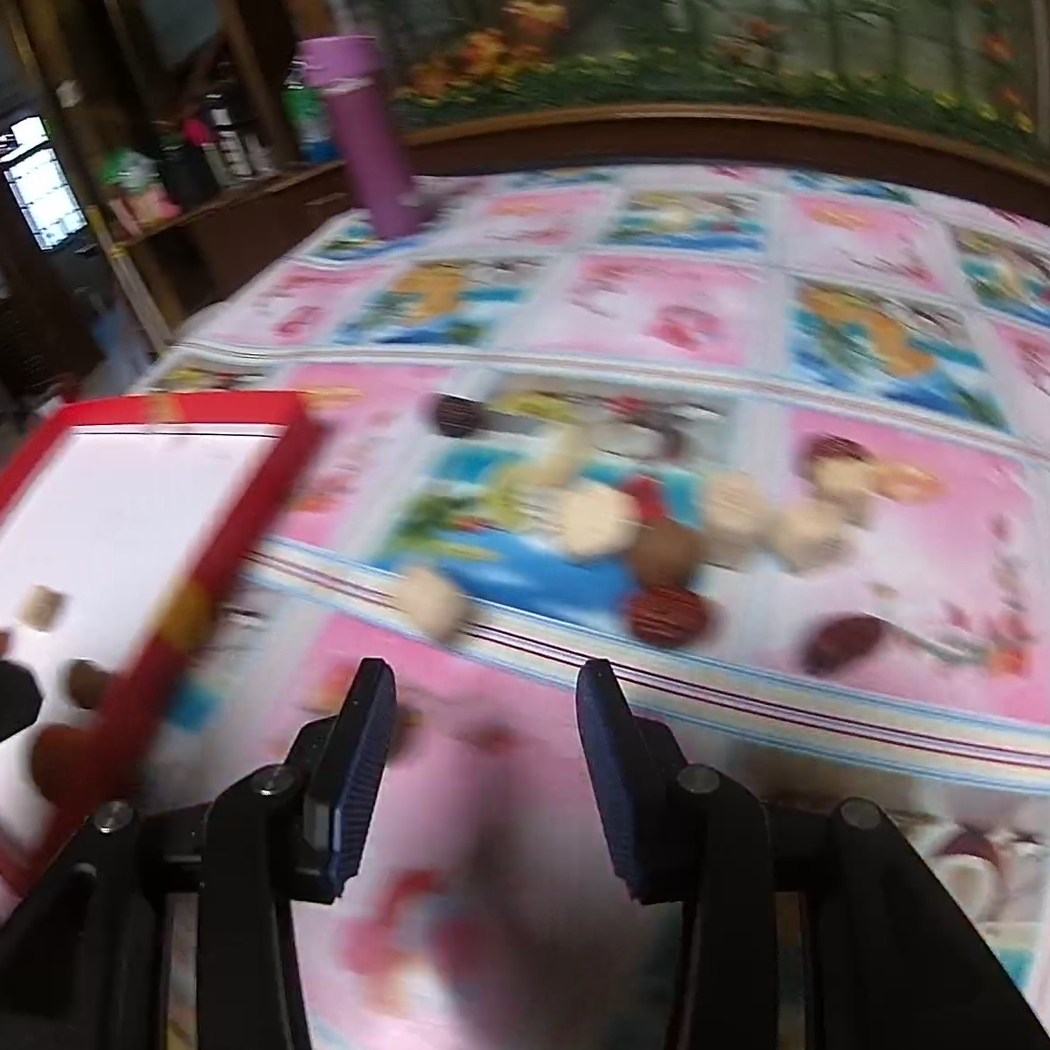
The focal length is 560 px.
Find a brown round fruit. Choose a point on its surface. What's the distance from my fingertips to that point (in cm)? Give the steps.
Where the fingertips would meet: pixel (489, 682), depth ≈ 12.9 cm
Brown round fruit: pixel (665, 618), depth ≈ 15.8 cm
Ahead = object depth - fingertip depth = 15.8 - 12.9 = 2.9 cm
Right of the fingertips ≈ 5.2 cm
Down from the fingertips ≈ -1.0 cm
Distance = sqrt(ahead^2 + right^2 + down^2) = sqrt(2.9^2 + 5.2^2 + (-1.0)^2) = 6.0 cm
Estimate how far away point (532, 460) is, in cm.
23.2
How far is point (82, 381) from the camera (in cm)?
285.6
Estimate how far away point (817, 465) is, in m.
0.17
